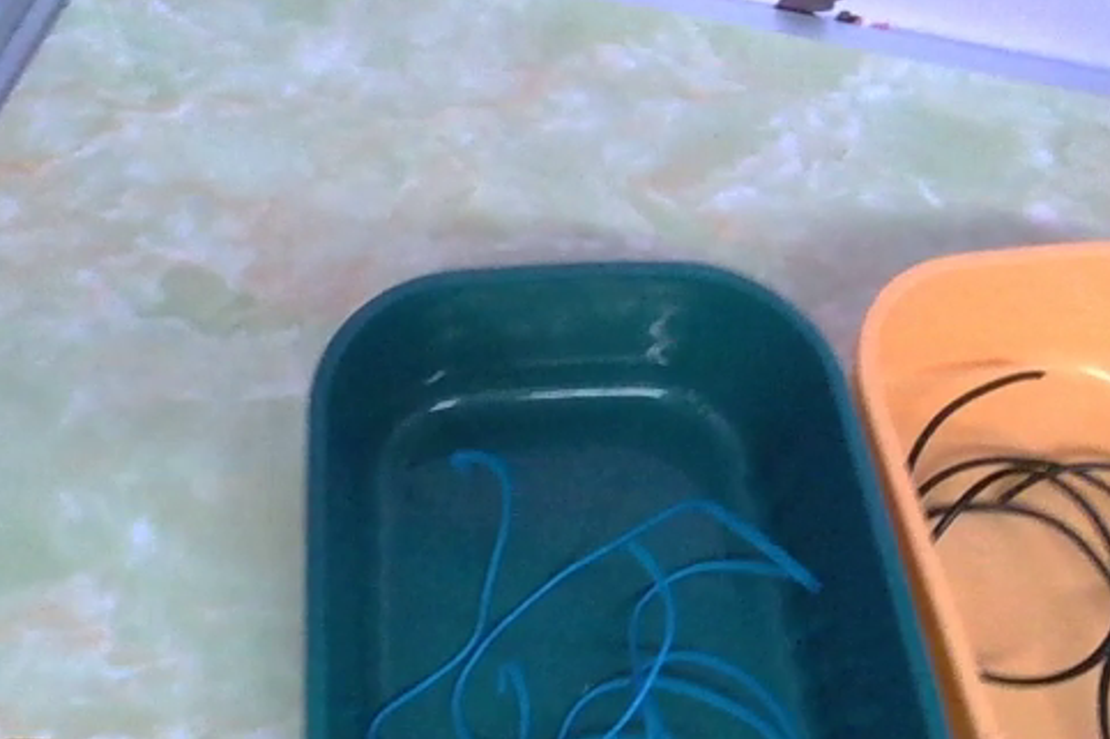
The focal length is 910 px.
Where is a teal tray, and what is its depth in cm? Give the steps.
Pixel: (339, 592)
Edges: (307, 634), (917, 634)
Size in the image = 917 − 307 = 610 px
True size ≈ 16.3 cm
Depth = focal length × true size ÷ size in the image = 910 × 16.3 ÷ 610 = 24.3 cm
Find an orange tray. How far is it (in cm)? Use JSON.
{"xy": [926, 360], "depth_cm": 34.6}
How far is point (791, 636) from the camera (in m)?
0.300
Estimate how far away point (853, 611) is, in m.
0.268
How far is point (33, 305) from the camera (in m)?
0.349
